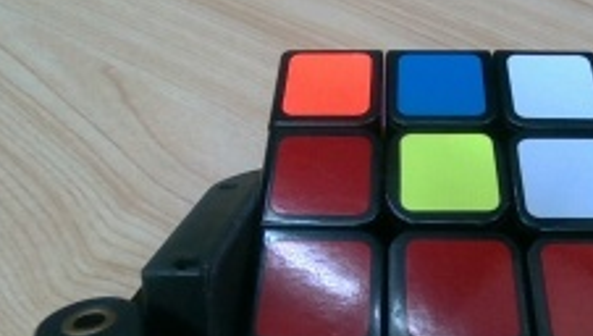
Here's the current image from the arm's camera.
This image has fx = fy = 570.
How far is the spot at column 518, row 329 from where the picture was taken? Roughly 6.1 centimetres.
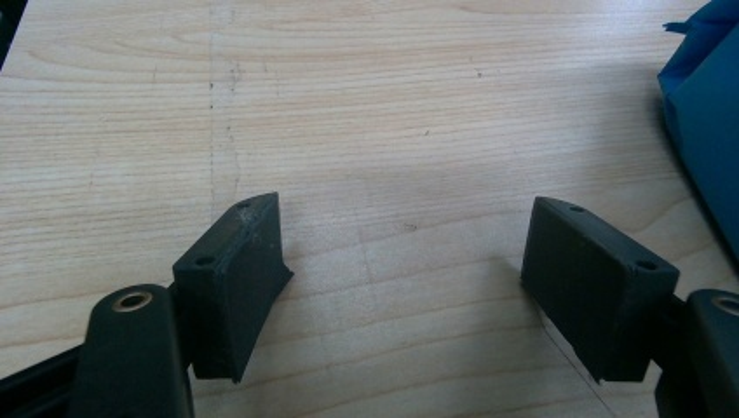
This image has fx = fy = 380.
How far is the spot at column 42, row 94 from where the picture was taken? Roughly 13.3 centimetres.
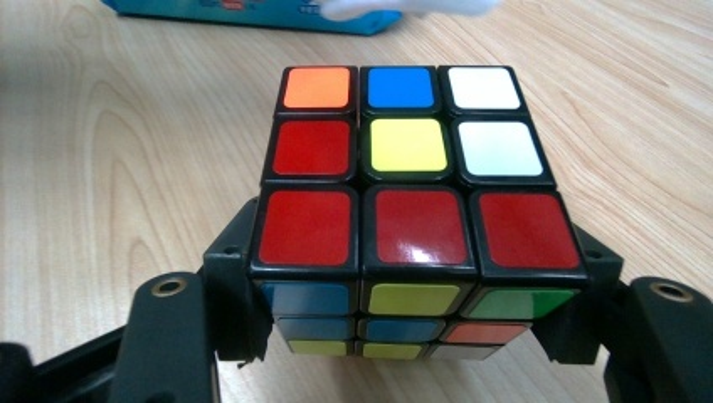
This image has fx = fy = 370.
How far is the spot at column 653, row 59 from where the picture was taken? Roughly 22.2 centimetres.
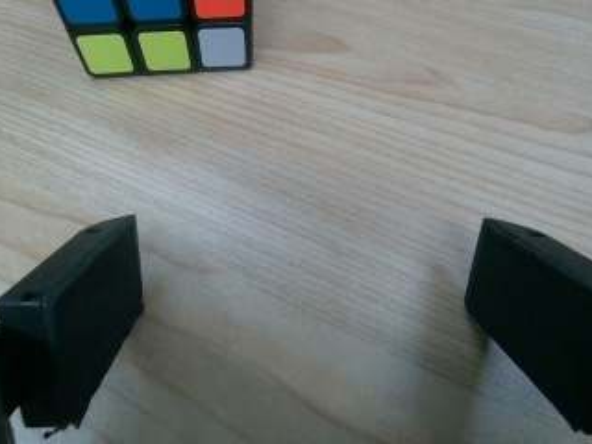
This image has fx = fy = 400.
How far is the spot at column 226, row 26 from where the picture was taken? Roughly 11.9 centimetres.
